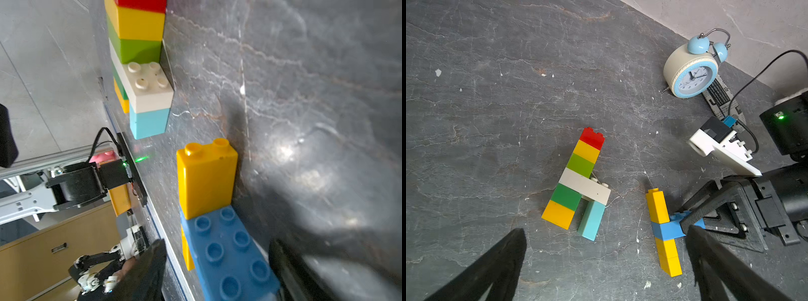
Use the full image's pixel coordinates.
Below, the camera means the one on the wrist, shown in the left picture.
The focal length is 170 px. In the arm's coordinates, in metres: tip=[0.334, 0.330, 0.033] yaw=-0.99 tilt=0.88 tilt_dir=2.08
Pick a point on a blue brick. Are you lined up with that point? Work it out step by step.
Blue brick: pixel (238, 239)
Spot straight below the gripper: (220, 247)
Offset right in the image ≈ 0.005 m
Offset up in the image ≈ 0.004 m
Image right, in the arm's axes = (cos(yaw), sin(yaw)) = (cos(-0.99), sin(-0.99)) = (0.549, -0.836)
Image up, in the arm's axes = (-sin(yaw), cos(yaw)) = (0.836, 0.549)
Move = offset right · image right + offset up · image up = 0.005 · (0.549, -0.836) + 0.004 · (0.836, 0.549) = (0.006, -0.002) m
New position = tip + move = (0.334, 0.330) + (0.006, -0.002) = (0.340, 0.328) m
Length of the move = √(0.006² + (-0.002)²) = 0.006 m
Lined up (within 0.02 m)? 0.006 < 0.02, so yes
